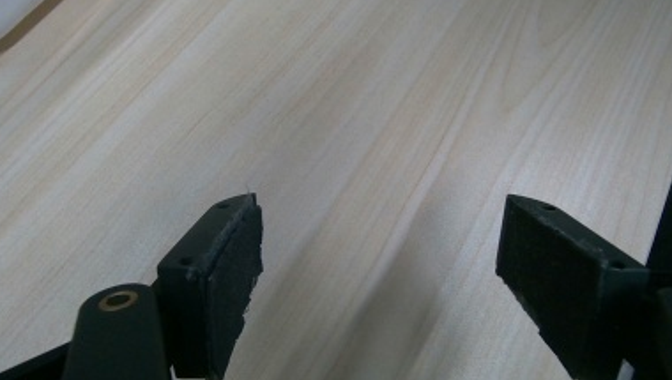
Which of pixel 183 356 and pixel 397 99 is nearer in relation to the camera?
pixel 183 356

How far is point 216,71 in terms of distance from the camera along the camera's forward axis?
15.1 centimetres

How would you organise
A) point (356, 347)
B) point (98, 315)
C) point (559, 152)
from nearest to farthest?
point (98, 315) → point (356, 347) → point (559, 152)

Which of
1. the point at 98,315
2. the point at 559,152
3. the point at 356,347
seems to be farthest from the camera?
the point at 559,152

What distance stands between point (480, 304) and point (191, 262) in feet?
0.33

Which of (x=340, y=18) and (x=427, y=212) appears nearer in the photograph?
(x=427, y=212)

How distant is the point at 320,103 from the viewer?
0.490 feet

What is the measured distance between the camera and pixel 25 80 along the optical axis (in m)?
0.15

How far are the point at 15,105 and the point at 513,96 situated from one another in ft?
0.62

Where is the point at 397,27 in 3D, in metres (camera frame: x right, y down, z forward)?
(0.026, -0.069, 0.163)

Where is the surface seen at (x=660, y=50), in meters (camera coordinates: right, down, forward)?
(0.145, -0.062, 0.167)

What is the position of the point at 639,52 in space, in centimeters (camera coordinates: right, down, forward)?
(13.5, -6.1, 16.6)

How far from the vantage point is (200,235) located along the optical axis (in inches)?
3.00

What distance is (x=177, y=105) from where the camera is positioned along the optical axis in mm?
146

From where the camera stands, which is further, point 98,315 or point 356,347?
point 356,347

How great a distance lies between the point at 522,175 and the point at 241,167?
0.10 metres

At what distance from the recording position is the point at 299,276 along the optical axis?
0.421ft

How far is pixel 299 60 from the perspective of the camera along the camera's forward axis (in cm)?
15.5

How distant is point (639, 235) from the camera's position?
13.9cm

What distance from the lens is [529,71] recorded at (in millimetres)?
160

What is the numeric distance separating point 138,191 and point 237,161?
3.5cm

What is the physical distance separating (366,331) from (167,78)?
11.9cm

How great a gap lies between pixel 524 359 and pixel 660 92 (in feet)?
0.42
